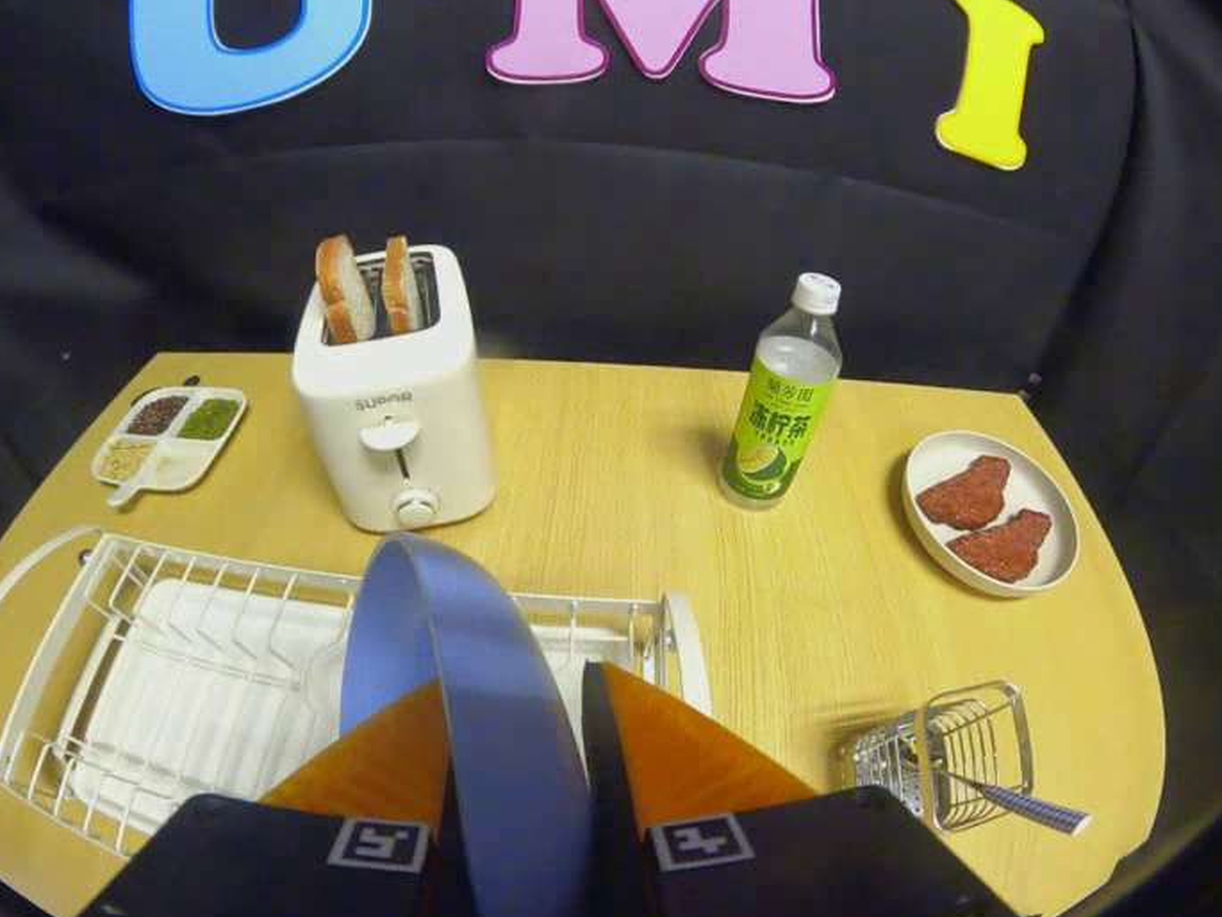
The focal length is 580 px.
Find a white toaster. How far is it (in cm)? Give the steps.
Pixel: (389, 389)
Edges: (302, 406), (478, 376)
Span in pixels = √((478 - 302)² + (406 - 376)²) = 179 px
Physical span ≈ 10.8 cm
Depth = focal length × physical span / span in pixels = 580 × 10.8 / 179 = 35.0 cm
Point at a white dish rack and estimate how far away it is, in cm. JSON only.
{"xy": [175, 702], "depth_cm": 29.2}
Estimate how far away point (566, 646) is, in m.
0.341
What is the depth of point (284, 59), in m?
0.385
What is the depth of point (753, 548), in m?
0.413
